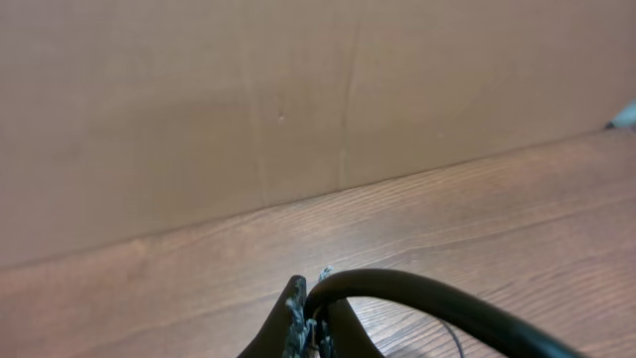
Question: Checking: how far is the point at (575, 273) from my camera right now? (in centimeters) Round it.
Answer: about 57 cm

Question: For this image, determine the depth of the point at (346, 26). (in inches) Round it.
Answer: about 15 in

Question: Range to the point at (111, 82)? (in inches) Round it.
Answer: about 14 in

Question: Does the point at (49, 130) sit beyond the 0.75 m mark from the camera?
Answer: no

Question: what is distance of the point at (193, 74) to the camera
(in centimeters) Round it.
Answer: about 37 cm

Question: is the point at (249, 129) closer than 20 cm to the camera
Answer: no

